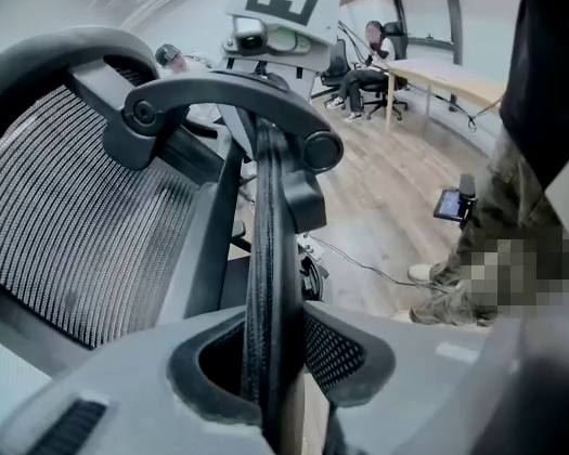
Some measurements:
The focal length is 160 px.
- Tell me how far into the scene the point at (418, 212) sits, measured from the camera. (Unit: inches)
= 38.0
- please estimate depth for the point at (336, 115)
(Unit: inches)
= 79.4
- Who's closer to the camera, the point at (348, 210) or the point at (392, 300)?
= point at (392, 300)
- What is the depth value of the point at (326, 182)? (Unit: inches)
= 54.7
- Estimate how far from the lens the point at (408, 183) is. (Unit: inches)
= 43.4
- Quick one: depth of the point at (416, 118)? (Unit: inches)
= 57.4
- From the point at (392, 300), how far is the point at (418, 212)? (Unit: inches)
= 24.8
